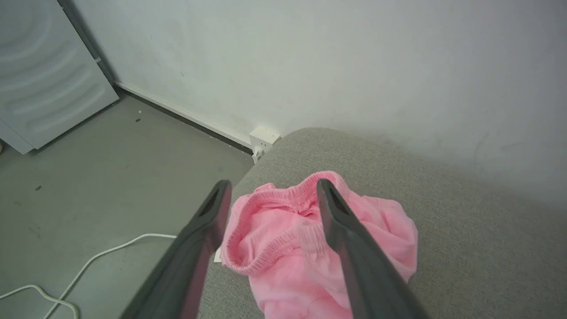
### Between the spot at pixel (91, 153) and the wall socket at (263, 138), which is further from where the shot was taken?
The spot at pixel (91, 153) is the farther one.

### distance from camera to the spot at pixel (211, 293)?
About 0.22 metres from the camera.

### Tell me how far into the scene the white appliance at (40, 79) sits, measured from the camera.
I'd say 0.87 metres.

